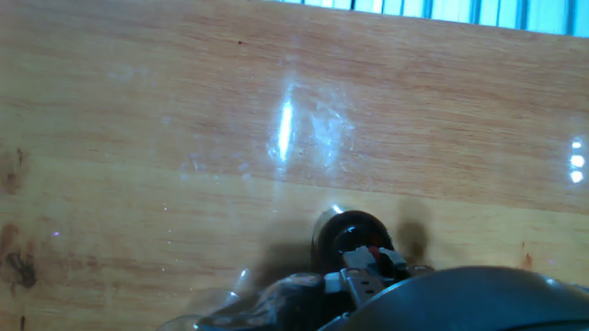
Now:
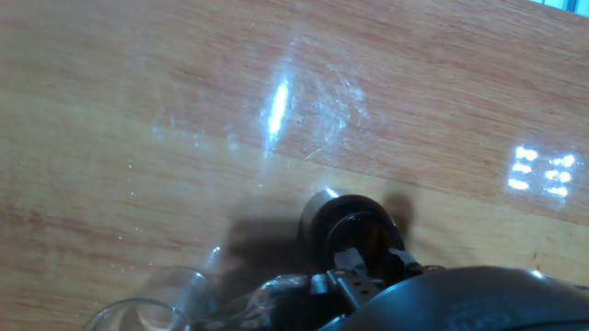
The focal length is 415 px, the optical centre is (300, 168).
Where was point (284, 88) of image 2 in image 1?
[285, 127]
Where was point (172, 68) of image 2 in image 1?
[191, 123]
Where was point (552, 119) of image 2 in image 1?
[520, 122]
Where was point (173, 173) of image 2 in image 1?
[201, 209]
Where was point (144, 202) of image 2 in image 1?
[179, 237]
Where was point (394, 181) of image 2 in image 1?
[388, 194]
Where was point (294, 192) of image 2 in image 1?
[304, 213]
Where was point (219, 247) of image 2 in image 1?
[247, 269]
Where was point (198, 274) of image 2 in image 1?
[232, 293]
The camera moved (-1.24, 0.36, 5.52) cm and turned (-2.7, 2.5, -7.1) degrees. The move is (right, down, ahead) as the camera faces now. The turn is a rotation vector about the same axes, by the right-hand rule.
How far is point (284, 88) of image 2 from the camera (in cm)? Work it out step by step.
In image 1: (285, 127)
Lens distortion: small
Corrected for the turn = (285, 127) rotated by (2.7, -2.5, 7.1) degrees = (273, 104)
Shift in y = 104 − 88 = 16 px
Pixels from centre = 104 − 168 = -64 px
Depth = (focal length × move down − pixels from centre × move ahead) / shift = (415 × 0.36 − (-64) × 5.52) / 16 = (149.4 − (-353.28)) / 16 = 502.68 / 16 = 31.4 cm
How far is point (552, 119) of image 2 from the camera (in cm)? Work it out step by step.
In image 1: (520, 122)
Lens distortion: small
Corrected for the turn = (520, 122) rotated by (2.7, -2.5, 7.1) degrees = (503, 129)
Shift in x = 503 − 552 = -49 px
Pixels from centre = 503 − 300 = 203 px
Depth = (focal length × move right − pixels from centre × move ahead) / shift = (415 × (-1.24) − 203 × 5.52) / (-49) = (-514.6 − 1120.56) / (-49) = -1635.16 / (-49) = 33.4 cm
